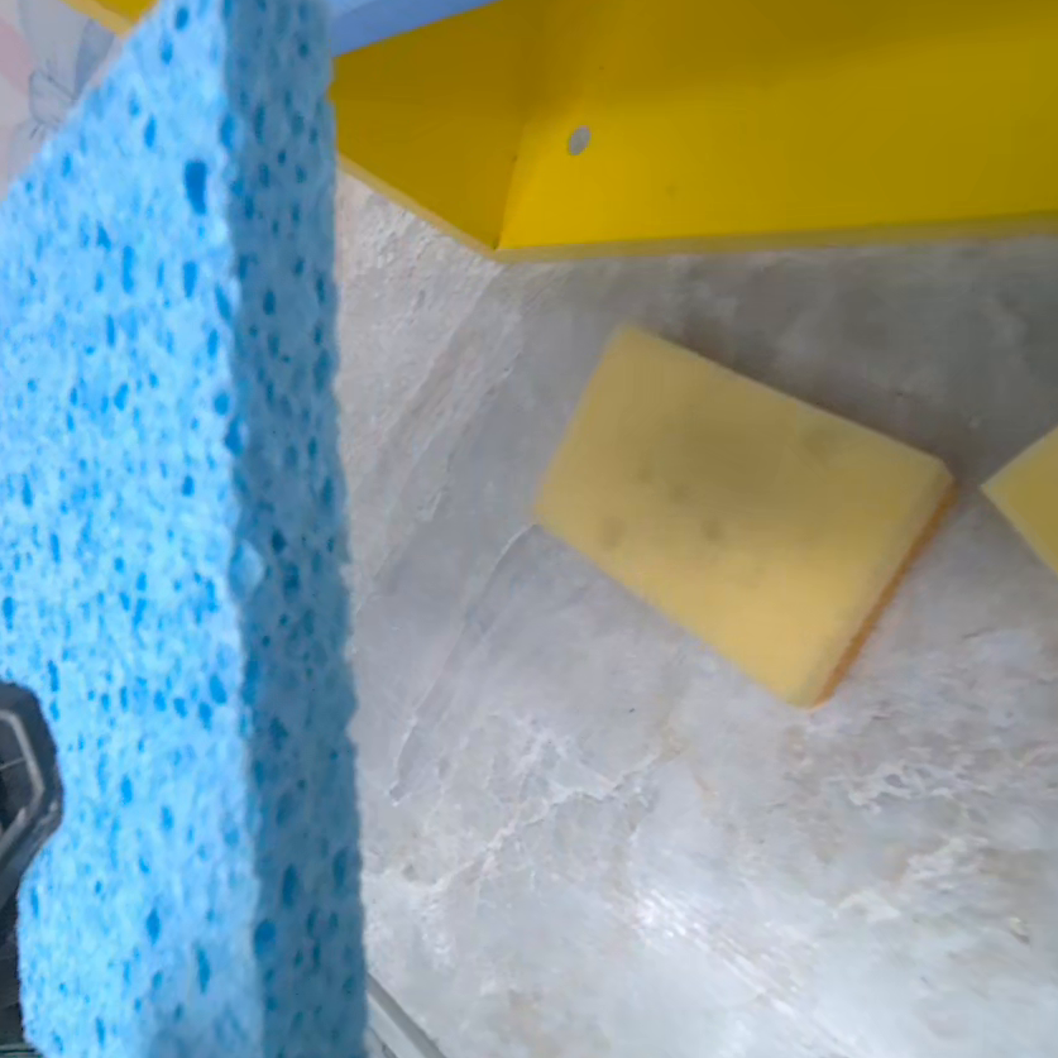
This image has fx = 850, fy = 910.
**Question:** Would you say the light blue sponge @ <162, 612> or the yellow sponge @ <751, 512> is farther from the camera?
**Answer:** yellow sponge

**Question:** what length is the yellow sponge @ <751, 512>
Measure in mm. A rough figure will do.
**Answer:** 116

